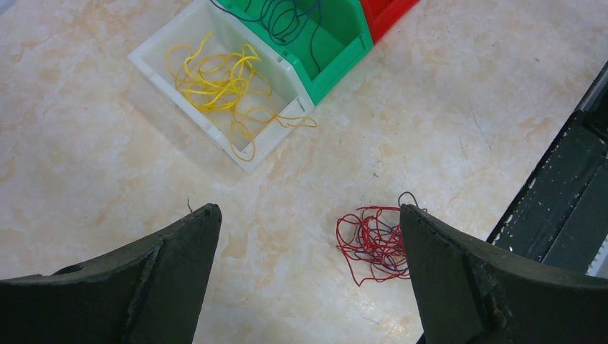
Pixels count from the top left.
I want to know how far point (514, 229) is from the camera. Give it in centimetres. Reply in plain English.
Answer: Estimated at 40.7 centimetres.
Is point (487, 188) less than 100 centimetres out from the lens? Answer yes or no.
Answer: Yes.
In this picture, how far from the camera is point (475, 306)? Give it in centimetres. Reply in plain English.
Answer: Around 8.1 centimetres.
Find the distance between point (514, 229) and point (49, 108). Give it in centimetres. Reply in plain English.
Answer: They're about 63.2 centimetres apart.
What's the range from the camera to point (49, 108)? Give it in centimetres. Reply in plain English.
Answer: 40.0 centimetres or so.
Please determine whether point (503, 140) is closer to the camera than point (243, 17). Answer yes or no.
Answer: No.
